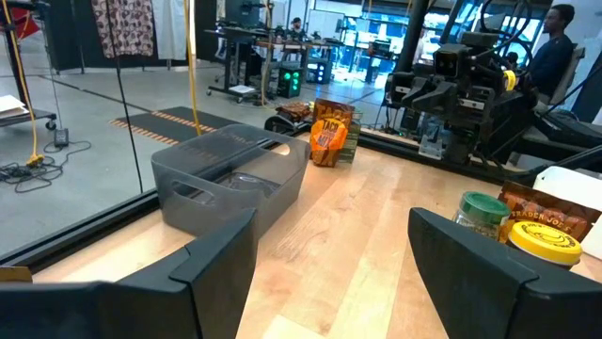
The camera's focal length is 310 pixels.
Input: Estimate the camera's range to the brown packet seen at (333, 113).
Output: 22.9 inches
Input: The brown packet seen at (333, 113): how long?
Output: 4.9 inches
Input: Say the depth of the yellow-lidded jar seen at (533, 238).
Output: 9.8 inches
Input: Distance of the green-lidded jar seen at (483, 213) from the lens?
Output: 11.3 inches
